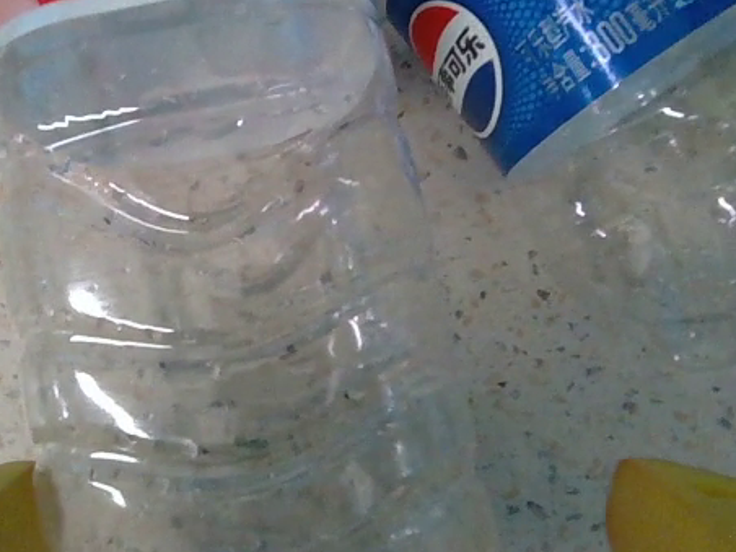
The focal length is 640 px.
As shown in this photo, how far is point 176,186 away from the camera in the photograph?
3.12 inches

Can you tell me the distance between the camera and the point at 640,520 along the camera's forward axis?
0.290 ft

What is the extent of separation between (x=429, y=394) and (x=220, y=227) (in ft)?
0.238

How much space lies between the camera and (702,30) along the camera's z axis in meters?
0.093

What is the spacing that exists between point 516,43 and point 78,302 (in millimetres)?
75

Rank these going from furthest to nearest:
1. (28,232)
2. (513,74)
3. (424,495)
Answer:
(424,495) > (513,74) > (28,232)

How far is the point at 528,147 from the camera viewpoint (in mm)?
106

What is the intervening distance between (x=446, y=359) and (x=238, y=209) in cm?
7.2

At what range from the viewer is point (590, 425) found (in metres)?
0.143

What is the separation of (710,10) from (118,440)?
100 mm

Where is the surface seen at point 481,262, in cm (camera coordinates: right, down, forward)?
(2.5, -0.3, 14.3)

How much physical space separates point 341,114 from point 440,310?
2.56 inches

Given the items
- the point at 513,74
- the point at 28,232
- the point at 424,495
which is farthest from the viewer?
the point at 424,495

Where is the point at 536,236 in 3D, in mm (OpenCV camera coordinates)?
(38, -9, 146)

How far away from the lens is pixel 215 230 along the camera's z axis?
0.265 ft

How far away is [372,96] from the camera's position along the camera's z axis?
8.8 centimetres

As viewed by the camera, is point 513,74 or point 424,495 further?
point 424,495

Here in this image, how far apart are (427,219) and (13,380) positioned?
3.69 inches

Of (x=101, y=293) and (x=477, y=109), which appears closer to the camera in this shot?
(x=101, y=293)

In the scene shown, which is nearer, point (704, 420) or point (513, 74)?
point (513, 74)

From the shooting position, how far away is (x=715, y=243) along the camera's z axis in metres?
0.152

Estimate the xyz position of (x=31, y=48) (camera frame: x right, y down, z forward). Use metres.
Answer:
(-0.043, -0.029, 0.078)

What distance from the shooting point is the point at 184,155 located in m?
0.081
